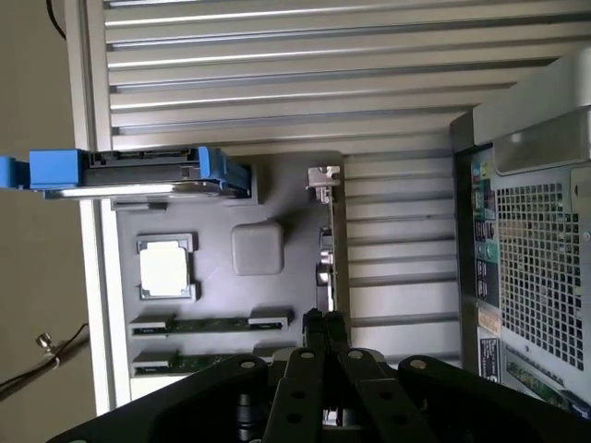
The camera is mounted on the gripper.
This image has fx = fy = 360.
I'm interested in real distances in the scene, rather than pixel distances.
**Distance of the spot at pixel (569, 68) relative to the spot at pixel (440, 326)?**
9.4 inches

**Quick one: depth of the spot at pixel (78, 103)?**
13.5 inches

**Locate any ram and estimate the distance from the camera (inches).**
(210, 324), 13.5 inches

